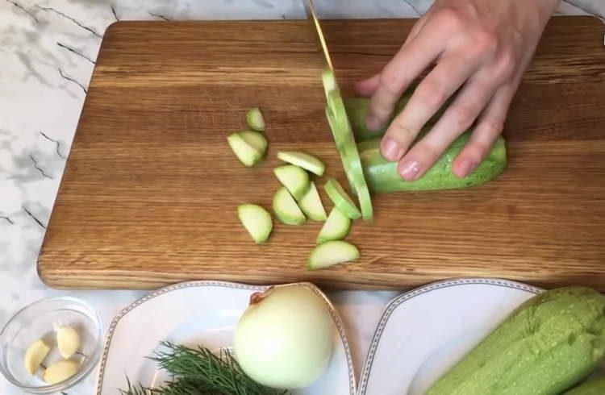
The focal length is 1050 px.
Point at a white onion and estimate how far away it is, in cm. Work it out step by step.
Pixel: (285, 337)
Opposite edges: (266, 385), (305, 285)
Size in pixels = sqrt((305 - 266)^2 + (385 - 285)^2) = 107 px
Physical size: about 8.1 cm
Distance = focal length * physical size / size in pixels = 1050 * 8.1 / 107 = 79.5 cm
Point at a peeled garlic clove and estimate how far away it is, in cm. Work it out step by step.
Pixel: (35, 355)
Opposite edges: (28, 372), (43, 341)
Size in pixels = sqrt((43 - 28)^2 + (372 - 341)^2) = 34 px
Physical size: about 2.8 cm
Distance = focal length * physical size / size in pixels = 1050 * 2.8 / 34 = 86.5 cm
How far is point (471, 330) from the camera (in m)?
0.833
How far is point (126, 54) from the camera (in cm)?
104.8
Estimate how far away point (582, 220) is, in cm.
89.6
